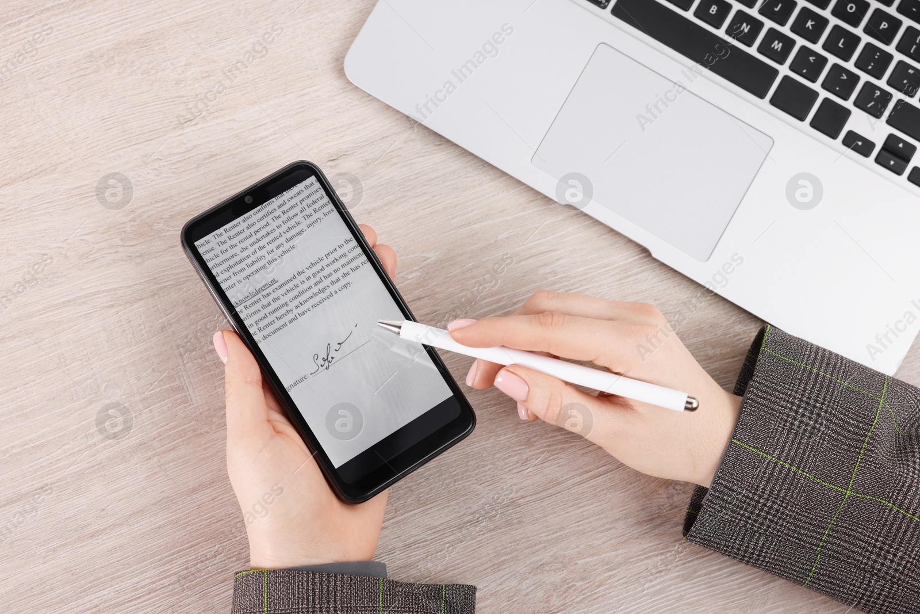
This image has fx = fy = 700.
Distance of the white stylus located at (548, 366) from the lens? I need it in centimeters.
Close to 30.3 centimeters.
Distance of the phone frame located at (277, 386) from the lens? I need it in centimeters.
Close to 32.6 centimeters.
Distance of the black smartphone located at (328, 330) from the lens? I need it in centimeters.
Close to 33.2 centimeters.
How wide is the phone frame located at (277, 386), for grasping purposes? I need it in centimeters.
Something like 7.4 centimeters.
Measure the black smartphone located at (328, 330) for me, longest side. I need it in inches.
I'd say 6.0 inches.
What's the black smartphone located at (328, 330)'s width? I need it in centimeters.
Maybe 7.3 centimeters.
